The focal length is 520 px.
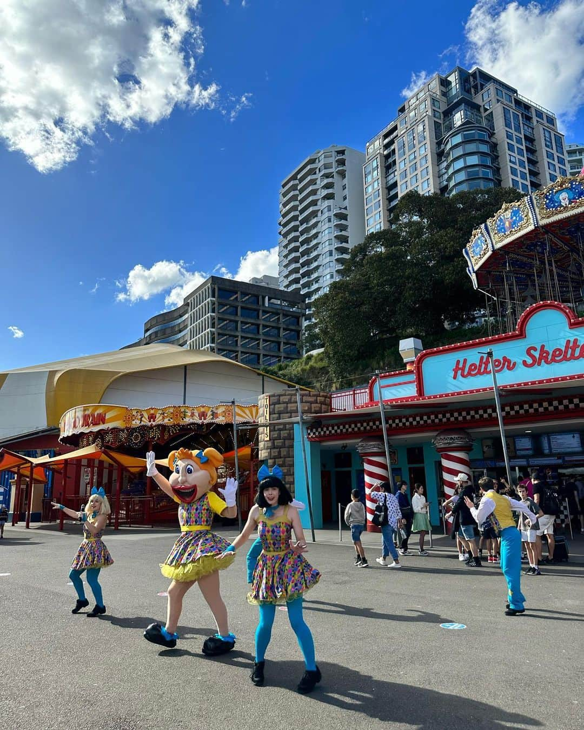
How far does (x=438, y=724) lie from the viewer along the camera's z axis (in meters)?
3.48

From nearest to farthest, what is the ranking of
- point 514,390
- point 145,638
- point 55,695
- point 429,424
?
point 55,695, point 145,638, point 514,390, point 429,424

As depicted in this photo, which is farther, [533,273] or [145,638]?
[533,273]

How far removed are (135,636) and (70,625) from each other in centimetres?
106

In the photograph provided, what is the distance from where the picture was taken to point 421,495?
44.5ft

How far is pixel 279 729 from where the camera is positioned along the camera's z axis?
11.3 feet

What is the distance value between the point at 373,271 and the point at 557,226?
17.3 metres

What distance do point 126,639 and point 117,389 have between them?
95.1 ft

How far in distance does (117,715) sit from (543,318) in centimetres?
1441

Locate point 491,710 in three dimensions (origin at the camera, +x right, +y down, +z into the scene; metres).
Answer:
(1.42, 2.45, 3.68)

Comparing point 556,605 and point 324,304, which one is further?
point 324,304

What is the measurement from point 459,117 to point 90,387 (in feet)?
230

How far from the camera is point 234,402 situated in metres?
18.2

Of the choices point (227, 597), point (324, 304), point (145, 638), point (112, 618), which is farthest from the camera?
point (324, 304)

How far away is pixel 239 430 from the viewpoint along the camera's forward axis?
26.7 metres

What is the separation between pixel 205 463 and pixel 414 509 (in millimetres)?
9137

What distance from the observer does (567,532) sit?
15914 millimetres

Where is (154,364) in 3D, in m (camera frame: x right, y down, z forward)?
(-9.09, -0.05, 34.25)

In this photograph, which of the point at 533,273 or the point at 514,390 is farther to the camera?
the point at 533,273

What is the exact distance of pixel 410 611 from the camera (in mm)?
6742

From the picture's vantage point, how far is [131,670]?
181 inches

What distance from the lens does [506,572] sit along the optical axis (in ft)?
21.1

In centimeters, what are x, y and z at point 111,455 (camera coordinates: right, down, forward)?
(-759, 378, 2175)
